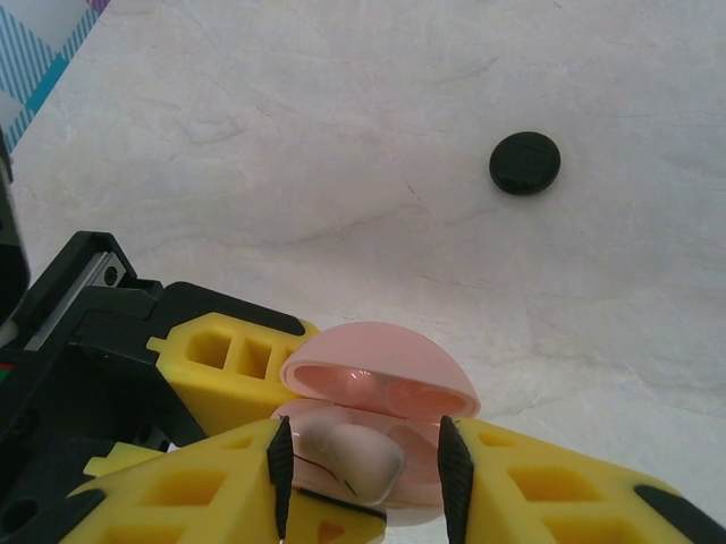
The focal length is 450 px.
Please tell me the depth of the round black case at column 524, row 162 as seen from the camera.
About 32.1 centimetres from the camera.

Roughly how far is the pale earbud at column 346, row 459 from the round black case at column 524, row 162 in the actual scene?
roughly 28.0 centimetres

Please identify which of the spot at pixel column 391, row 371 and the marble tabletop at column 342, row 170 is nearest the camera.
Going with the spot at pixel column 391, row 371.

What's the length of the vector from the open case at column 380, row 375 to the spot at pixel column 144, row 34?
That's roughly 61.2 centimetres.

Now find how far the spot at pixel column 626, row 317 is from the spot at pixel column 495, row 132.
roughly 17.1 centimetres

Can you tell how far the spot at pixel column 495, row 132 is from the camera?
Maybe 35.6 centimetres.

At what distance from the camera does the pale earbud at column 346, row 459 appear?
Maybe 10.0 centimetres.

